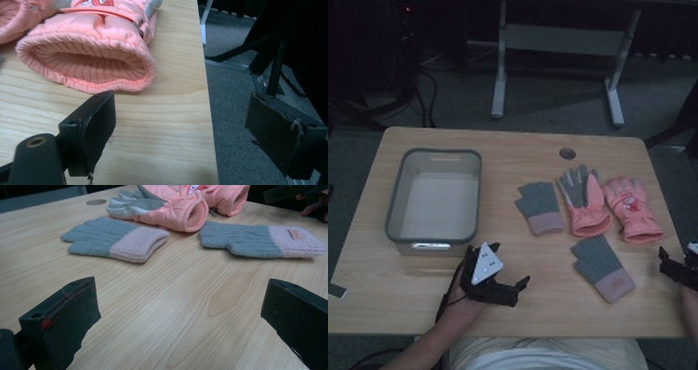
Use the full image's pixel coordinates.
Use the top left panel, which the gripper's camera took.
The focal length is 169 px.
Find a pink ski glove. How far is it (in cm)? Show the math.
Location: (89, 49)
Edge pixels: (15, 46), (147, 46)
Size in the image = 147 - 15 = 132 px
Real size: about 8.9 cm
Distance from the camera = focal length * real size / size in the image = 169 * 8.9 / 132 = 11.4 cm
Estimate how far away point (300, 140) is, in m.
0.062
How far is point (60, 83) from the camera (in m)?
0.146
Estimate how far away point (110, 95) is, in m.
0.089
